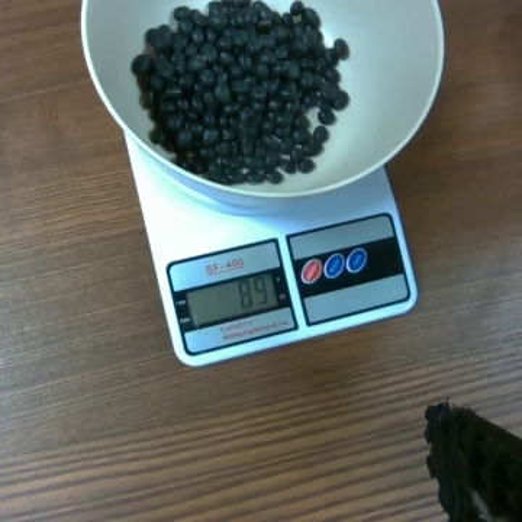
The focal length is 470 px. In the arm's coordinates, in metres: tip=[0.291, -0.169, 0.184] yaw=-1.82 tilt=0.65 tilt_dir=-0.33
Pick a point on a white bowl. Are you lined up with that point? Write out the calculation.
White bowl: pixel (389, 29)
Where the gripper would land if lowered vertically: (202, 380)
Gap right in the image ≈ 0.097 m
Gap up in the image ≈ 0.187 m
Image right, in the arm's axes = (cos(yaw), sin(yaw)) = (cos(-1.82), sin(-1.82)) = (-0.247, -0.969)
Image up, in the arm's axes = (-sin(yaw), cos(yaw)) = (0.969, -0.247)
Move = gap right * image right + gap up * image up = 0.097 * (-0.247, -0.969) + 0.187 * (0.969, -0.247) = (0.157, -0.140) m
Target = tip + move = (0.291, -0.169) + (0.157, -0.140) = (0.448, -0.309) m
Length of the move = sqrt(0.157^2 + (-0.140)^2) = 0.210 m
Lined up (within 0.02 m)? 0.210 >= 0.02, so no
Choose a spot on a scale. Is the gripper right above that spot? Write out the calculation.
Scale: pixel (293, 274)
Where the gripper would land if lowered vertically: (202, 380)
Gap right in the image ≈ 0.052 m
Gap up in the image ≈ 0.062 m
Image right, in the arm's axes = (cos(yaw), sin(yaw)) = (cos(-1.82), sin(-1.82)) = (-0.247, -0.969)
Image up, in the arm's axes = (-sin(yaw), cos(yaw)) = (0.969, -0.247)
Move = gap right * image right + gap up * image up = 0.052 * (-0.247, -0.969) + 0.062 * (0.969, -0.247) = (0.047, -0.066) m
Target = tip + move = (0.291, -0.169) + (0.047, -0.066) = (0.338, -0.235) m
Length of the move = sqrt(0.047^2 + (-0.066)^2) = 0.081 m
Lined up (within 0.02 m)? 0.081 >= 0.02, so no
